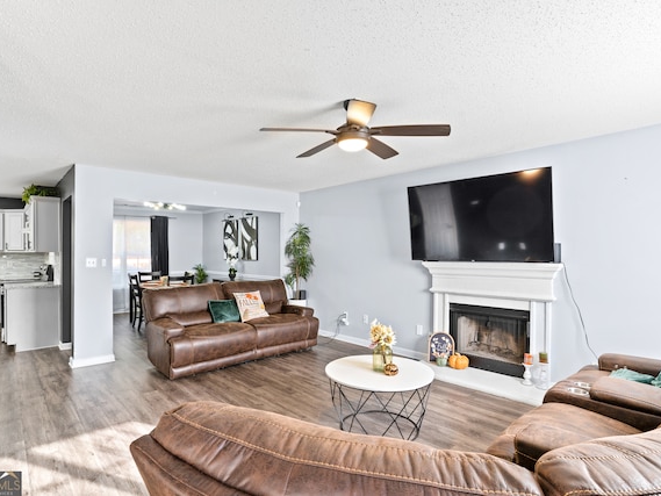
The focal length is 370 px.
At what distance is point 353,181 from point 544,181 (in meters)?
2.76

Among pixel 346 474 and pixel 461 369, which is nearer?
pixel 346 474

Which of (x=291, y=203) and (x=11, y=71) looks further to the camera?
(x=291, y=203)

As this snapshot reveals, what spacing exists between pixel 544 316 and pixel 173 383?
3.90m

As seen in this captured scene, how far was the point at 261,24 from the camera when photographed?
178cm

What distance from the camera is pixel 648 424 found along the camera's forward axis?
1921mm

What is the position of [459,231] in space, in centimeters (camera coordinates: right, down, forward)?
(146, -18, 426)

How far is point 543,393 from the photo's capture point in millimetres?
3591

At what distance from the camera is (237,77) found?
7.51ft

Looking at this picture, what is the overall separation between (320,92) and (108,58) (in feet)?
4.12

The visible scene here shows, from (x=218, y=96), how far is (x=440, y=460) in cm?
256

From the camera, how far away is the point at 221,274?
29.7 ft

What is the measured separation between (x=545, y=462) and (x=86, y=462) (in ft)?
9.14

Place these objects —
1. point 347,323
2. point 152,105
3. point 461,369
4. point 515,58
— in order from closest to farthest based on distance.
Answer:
point 515,58, point 152,105, point 461,369, point 347,323

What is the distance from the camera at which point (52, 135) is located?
332 centimetres

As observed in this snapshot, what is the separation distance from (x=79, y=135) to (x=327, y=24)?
2.75m

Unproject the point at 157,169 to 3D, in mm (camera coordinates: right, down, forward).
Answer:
(-2235, -1017, 4719)

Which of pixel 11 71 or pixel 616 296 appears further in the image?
pixel 616 296

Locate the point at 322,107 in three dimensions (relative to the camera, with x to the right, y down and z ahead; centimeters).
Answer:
(-6, -104, 274)

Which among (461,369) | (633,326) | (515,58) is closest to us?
(515,58)

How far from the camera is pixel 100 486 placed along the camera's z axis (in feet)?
7.08

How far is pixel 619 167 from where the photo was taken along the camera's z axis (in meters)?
3.45

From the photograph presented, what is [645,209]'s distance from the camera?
333 cm
